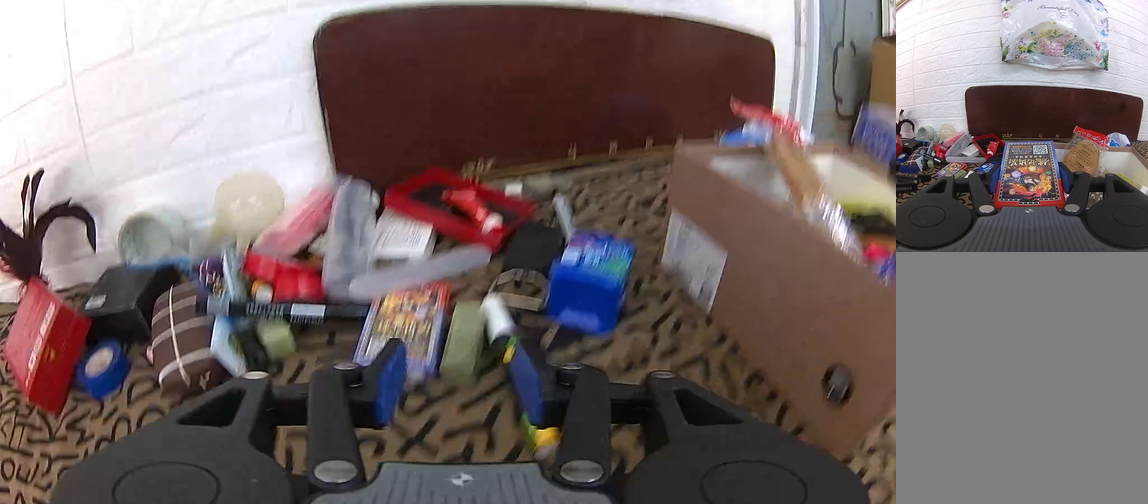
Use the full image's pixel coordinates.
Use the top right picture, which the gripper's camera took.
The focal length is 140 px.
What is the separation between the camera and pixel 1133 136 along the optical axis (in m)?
0.572

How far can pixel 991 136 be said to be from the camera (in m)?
0.590

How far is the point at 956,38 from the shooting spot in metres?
0.493

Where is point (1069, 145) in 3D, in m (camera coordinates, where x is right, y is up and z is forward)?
(0.108, -0.043, 0.318)

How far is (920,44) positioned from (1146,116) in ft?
3.999

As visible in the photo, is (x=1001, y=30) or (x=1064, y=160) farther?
(x=1001, y=30)

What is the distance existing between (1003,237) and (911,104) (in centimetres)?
79.7

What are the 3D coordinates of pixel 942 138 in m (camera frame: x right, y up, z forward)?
(-0.345, -0.052, 0.566)

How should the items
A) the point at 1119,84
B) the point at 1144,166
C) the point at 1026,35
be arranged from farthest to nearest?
the point at 1119,84 → the point at 1026,35 → the point at 1144,166

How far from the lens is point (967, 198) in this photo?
1.021ft

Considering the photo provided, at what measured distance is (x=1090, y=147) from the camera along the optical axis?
0.996 feet

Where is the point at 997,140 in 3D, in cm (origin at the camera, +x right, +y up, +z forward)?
(-10.0, -5.9, 57.4)

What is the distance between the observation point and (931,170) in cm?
40.5

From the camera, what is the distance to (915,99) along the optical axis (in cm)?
57.4

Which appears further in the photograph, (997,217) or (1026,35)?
(1026,35)

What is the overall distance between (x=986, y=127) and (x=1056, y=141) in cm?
29.9

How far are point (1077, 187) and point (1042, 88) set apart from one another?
0.503 meters

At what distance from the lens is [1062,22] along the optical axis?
403mm

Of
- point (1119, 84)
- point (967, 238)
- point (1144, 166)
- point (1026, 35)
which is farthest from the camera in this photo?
point (1119, 84)

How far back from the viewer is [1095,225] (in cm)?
4.0

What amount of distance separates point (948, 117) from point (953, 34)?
0.377 meters

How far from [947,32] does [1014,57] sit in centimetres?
34.8

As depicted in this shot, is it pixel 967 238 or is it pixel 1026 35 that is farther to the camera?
pixel 1026 35
